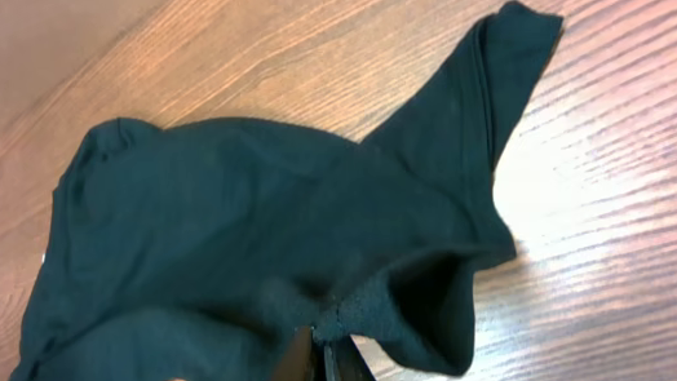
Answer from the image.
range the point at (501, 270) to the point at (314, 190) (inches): 6
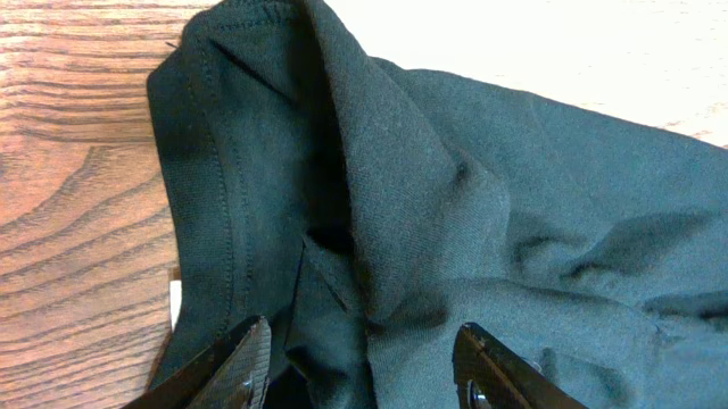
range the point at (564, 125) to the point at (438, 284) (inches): 4
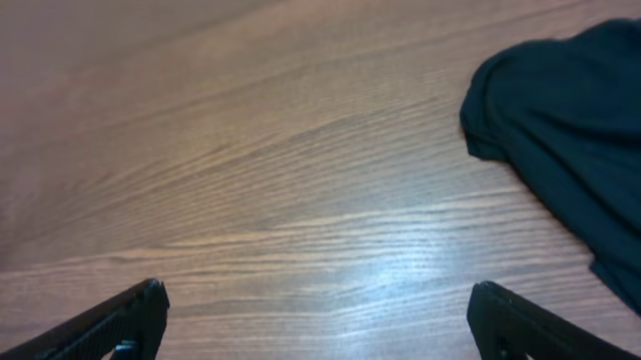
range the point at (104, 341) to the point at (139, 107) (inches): 20
